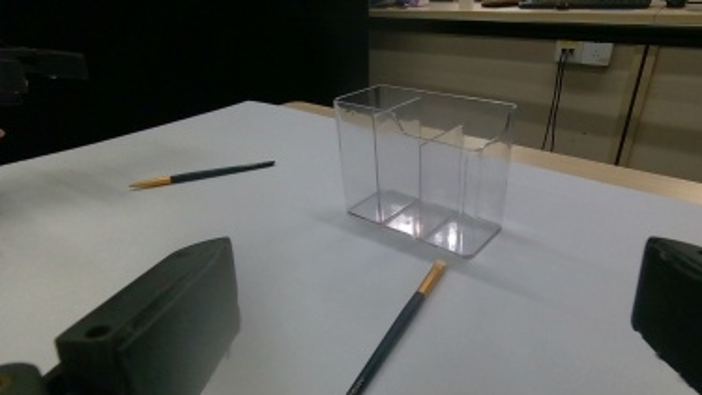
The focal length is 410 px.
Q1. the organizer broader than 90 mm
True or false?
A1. true

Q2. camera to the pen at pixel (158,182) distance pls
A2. 422 mm

